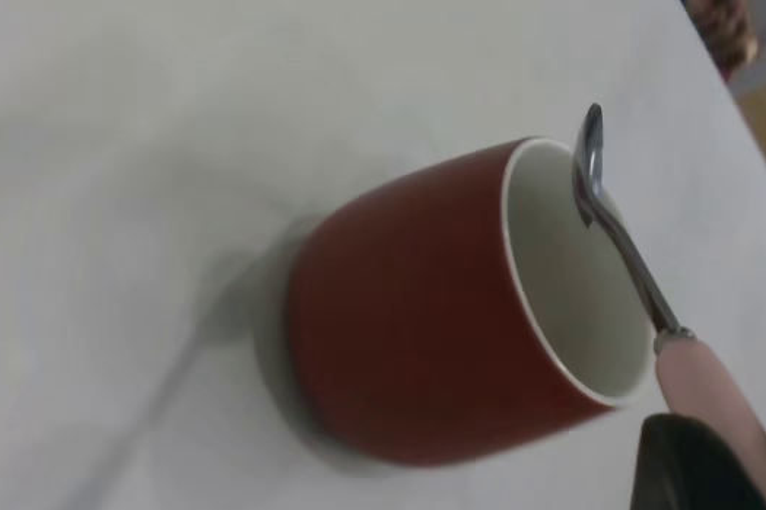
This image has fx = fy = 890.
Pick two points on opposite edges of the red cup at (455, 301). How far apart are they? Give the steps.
Real size ≈ 8.4 cm
Endpoints: (410, 175), (507, 446)
Size in the image = √((507 - 410)² + (446 - 175)²) = 288 px
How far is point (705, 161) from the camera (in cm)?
64.5
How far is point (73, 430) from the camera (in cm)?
21.9
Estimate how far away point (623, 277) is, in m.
0.277
